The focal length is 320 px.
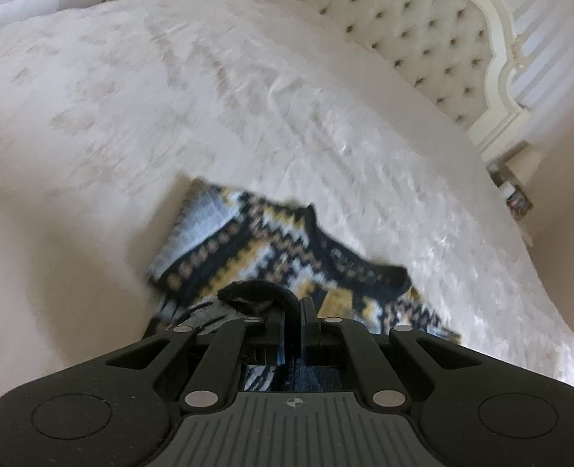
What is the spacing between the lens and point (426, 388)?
0.06 metres

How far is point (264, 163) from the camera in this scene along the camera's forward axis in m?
0.44

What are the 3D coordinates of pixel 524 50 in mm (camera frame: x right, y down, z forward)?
(1174, -907, 1045)

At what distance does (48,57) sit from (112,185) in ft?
0.90

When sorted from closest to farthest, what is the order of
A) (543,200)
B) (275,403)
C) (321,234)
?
(275,403) < (321,234) < (543,200)

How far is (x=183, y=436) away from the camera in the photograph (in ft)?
0.16

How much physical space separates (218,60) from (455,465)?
0.69 m

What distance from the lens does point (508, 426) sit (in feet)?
0.14

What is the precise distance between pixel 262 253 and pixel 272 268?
0.02m

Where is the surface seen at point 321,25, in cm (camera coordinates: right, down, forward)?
(15.0, -92.7, 119.2)

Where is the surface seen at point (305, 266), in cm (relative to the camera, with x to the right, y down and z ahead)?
(2.1, 3.8, 36.8)

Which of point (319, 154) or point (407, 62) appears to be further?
point (407, 62)

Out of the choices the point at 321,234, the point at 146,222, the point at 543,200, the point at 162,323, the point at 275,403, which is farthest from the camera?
the point at 543,200

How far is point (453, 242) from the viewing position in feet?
2.12

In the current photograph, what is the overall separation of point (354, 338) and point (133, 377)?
62mm

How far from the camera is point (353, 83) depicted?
947 mm

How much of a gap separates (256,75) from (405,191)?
16.23 inches

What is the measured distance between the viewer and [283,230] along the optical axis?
384mm

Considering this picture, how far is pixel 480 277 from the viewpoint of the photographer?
0.61 m

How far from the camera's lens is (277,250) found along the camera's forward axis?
14.16 inches

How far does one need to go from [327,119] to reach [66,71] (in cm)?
53.0

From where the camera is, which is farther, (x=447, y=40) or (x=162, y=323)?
(x=447, y=40)
